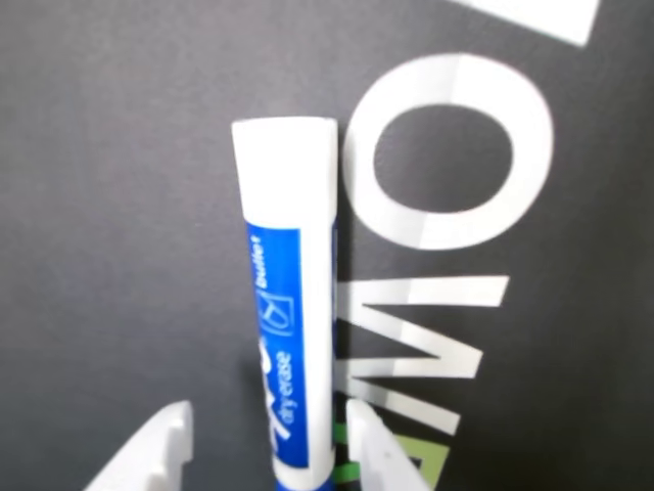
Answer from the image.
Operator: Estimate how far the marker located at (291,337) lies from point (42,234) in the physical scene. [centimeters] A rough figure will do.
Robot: 7 cm
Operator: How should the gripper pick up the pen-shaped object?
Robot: Close the fingers gently on both sides of its barrel, then lift it straight up.
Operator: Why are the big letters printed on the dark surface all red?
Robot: They aren't red; the big letters are mostly white, with some green at the bottom.
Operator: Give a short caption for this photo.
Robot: Gripper over a dry erase marker
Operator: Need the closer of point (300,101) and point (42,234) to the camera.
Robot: Point (300,101)
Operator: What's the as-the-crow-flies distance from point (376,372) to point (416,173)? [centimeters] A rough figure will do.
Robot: 5 cm
